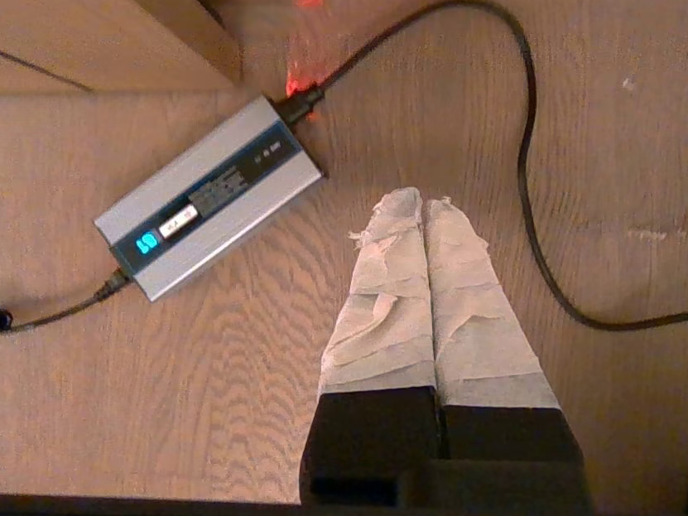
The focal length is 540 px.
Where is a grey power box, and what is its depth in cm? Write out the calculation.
Position in the image: (182, 219)
Endpoints: (121, 265), (293, 136)
Span in pixels = sqrt((293 - 121)**2 + (265 - 136)**2) = 215 px
Real span ~ 21.0 cm
Depth = focal length * real span / span in pixels = 540 * 21.0 / 215 = 52.7 cm
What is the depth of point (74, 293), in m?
0.583
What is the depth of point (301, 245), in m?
0.573
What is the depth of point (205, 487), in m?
0.585
